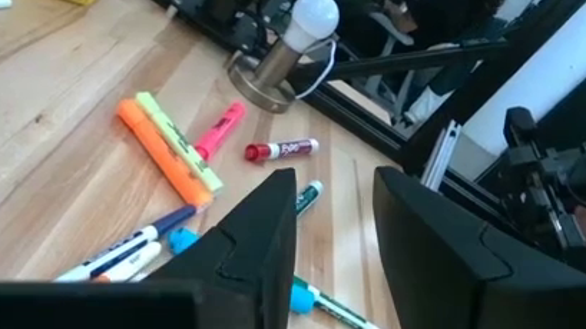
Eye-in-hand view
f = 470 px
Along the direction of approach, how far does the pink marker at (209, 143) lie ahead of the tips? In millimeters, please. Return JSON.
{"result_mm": 306}
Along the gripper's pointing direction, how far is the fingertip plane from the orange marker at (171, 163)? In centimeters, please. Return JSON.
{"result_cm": 24.8}
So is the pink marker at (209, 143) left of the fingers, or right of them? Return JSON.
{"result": "left"}
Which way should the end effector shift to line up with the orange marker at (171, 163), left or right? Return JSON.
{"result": "left"}
